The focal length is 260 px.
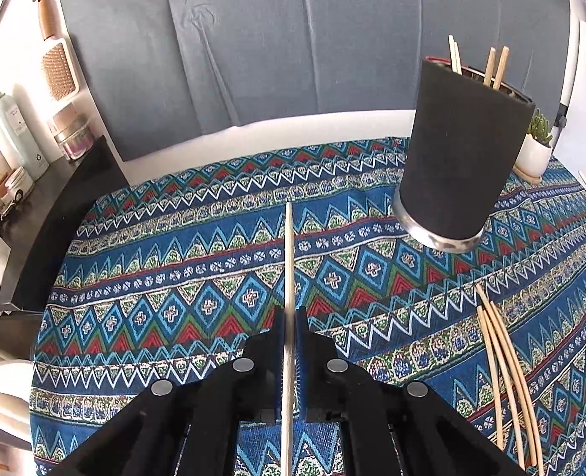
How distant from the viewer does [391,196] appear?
11.14 inches

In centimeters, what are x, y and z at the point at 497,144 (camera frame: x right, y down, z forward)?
(15.3, -7.2, 14.1)

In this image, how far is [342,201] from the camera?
279 millimetres

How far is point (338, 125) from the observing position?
0.445m

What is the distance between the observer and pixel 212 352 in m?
0.182

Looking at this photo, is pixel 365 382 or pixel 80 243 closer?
pixel 365 382

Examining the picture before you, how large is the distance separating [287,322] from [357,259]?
0.131 metres

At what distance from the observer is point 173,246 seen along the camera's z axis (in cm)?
25.7

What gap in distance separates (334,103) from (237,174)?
233 mm

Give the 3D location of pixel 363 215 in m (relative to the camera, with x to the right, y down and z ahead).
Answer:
(0.071, -0.024, 0.259)

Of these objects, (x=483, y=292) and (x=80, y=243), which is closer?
(x=483, y=292)

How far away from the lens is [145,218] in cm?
29.2

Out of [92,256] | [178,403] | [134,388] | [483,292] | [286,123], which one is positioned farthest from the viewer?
[286,123]

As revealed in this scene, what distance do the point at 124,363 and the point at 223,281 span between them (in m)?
0.122

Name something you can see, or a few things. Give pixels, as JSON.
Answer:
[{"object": "cluttered dark shelf", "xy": [56, 194]}, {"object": "pale chopstick", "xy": [288, 262]}]

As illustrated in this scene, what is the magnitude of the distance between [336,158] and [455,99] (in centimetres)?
19.9

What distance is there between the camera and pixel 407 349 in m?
0.171

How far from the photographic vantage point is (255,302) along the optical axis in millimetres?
209
